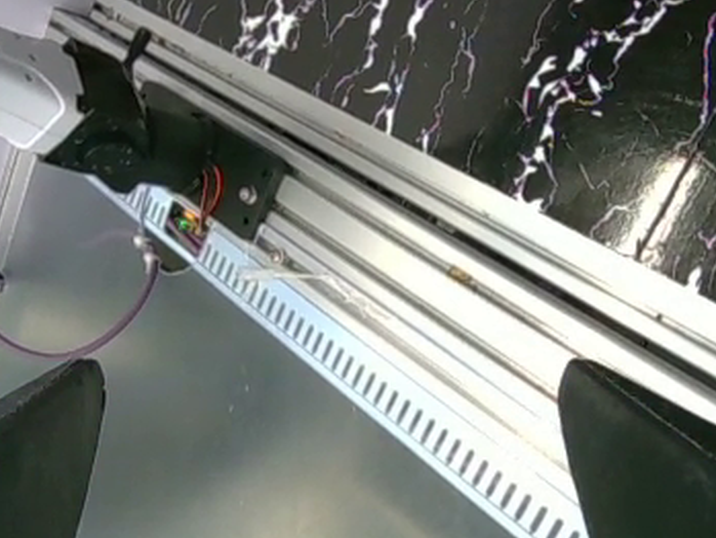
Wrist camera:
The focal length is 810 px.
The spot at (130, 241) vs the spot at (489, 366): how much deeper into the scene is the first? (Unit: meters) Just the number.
0.237
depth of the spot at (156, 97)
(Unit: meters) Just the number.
0.706
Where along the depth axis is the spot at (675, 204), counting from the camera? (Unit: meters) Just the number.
0.425
